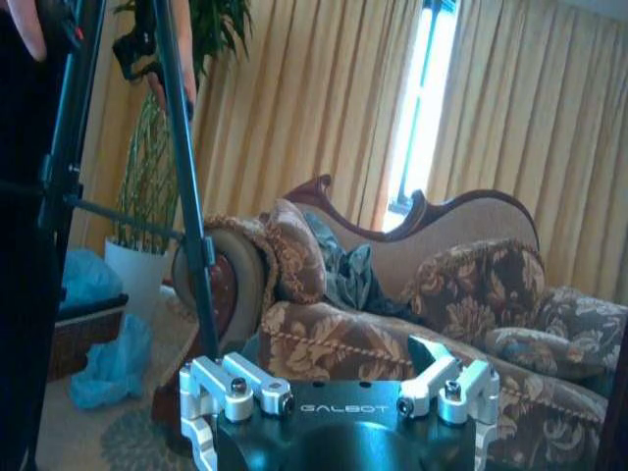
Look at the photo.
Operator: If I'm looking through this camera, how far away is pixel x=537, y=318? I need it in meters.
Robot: 1.67 meters.
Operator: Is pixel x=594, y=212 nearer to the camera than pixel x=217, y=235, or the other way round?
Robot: Pixel x=217, y=235.
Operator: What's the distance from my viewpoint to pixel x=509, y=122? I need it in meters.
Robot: 2.54 meters.
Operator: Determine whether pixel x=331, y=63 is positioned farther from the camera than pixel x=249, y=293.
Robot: Yes.
